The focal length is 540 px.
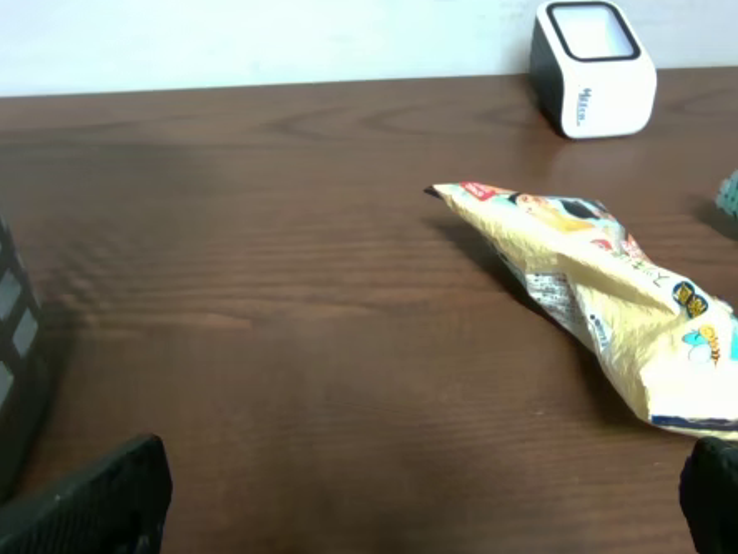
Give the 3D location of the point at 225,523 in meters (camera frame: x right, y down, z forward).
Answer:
(-0.059, 0.102, 0.230)

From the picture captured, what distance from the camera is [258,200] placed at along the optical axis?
16.11 inches

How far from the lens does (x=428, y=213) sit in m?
0.39

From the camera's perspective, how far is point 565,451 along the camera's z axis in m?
0.24

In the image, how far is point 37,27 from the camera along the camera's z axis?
517 mm

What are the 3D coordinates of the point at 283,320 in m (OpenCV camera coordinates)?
(-0.048, 0.025, 0.316)

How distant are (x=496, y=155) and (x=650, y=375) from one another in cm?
26.5

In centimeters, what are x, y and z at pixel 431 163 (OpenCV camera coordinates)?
(5.2, -9.3, 44.0)

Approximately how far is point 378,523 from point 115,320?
19.2cm

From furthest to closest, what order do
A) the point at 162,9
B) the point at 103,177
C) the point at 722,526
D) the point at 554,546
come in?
the point at 162,9 > the point at 103,177 > the point at 554,546 > the point at 722,526

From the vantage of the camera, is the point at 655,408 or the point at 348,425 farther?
the point at 348,425

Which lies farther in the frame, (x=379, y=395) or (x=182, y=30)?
(x=182, y=30)

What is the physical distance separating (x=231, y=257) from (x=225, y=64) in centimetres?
28.0

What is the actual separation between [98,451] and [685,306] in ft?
0.92

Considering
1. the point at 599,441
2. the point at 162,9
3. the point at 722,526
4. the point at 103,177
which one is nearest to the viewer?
the point at 722,526

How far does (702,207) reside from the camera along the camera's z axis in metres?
0.38

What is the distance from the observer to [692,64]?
0.59 metres

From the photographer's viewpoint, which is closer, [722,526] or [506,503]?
[722,526]

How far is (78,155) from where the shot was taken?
464 millimetres

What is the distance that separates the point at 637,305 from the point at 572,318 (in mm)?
43

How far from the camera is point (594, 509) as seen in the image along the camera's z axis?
22.3cm

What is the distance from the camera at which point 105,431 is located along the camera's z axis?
0.27 meters

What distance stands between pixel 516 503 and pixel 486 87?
440 mm
